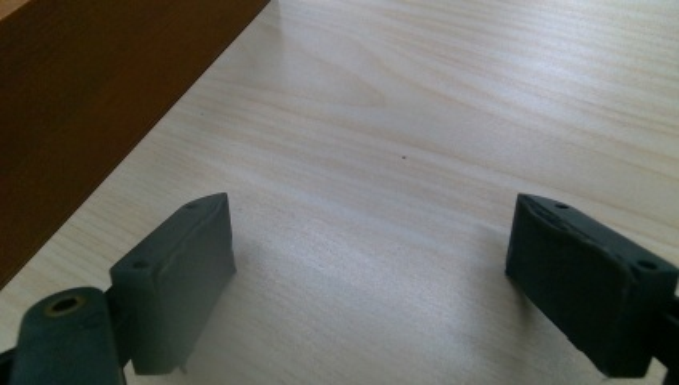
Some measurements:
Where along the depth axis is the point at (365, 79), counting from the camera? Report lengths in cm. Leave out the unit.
15.7
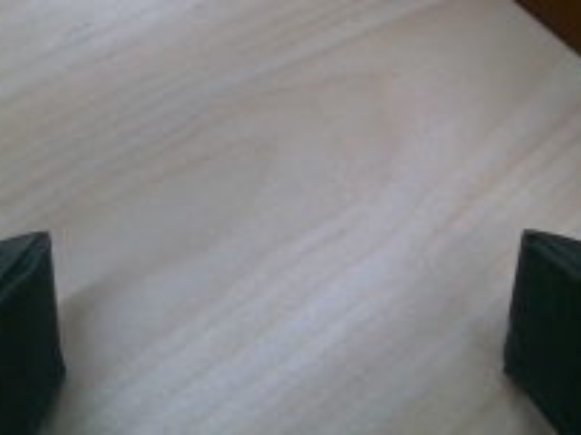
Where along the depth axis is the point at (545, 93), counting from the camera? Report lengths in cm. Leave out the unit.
17.2
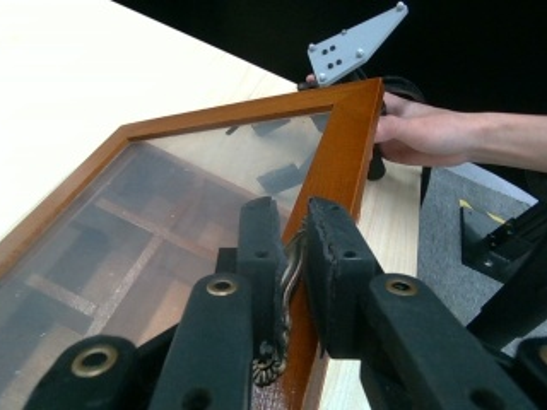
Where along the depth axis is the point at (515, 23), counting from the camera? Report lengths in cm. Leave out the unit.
58.1
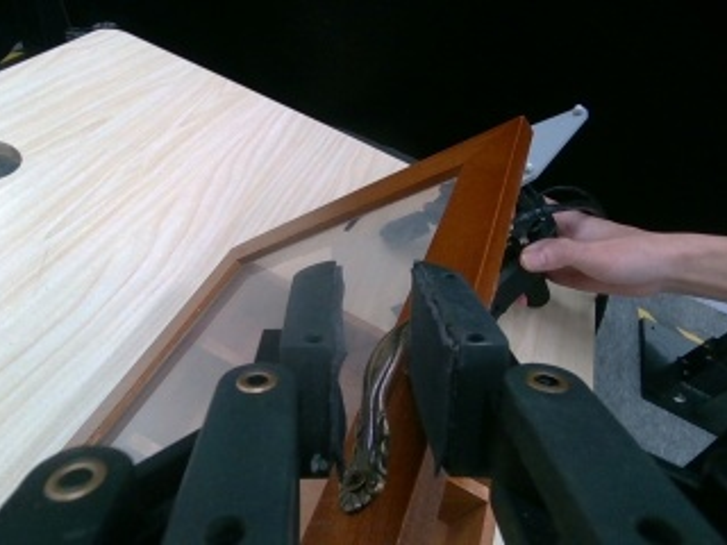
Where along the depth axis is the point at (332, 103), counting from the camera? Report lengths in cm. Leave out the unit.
80.8
